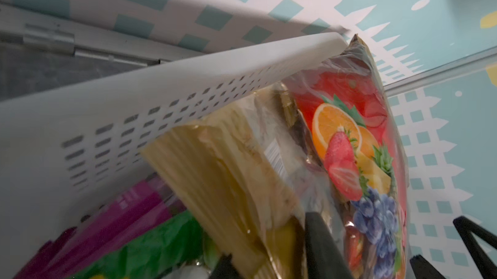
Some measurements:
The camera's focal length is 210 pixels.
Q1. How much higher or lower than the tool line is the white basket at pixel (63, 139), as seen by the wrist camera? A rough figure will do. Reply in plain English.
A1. In the wrist camera image, the vertical offset of the white basket from the gripper's pointing line is 4 centimetres up.

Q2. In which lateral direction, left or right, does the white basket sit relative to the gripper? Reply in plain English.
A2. With the gripper as reference, the white basket sits to the left.

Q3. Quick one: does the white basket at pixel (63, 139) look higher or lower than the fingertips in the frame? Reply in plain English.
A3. The white basket at pixel (63, 139) is higher in the frame.

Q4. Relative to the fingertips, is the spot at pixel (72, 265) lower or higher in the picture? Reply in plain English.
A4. The spot at pixel (72, 265) is lower in the picture.

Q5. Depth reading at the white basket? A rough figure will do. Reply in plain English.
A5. The depth of the white basket is 8 centimetres.

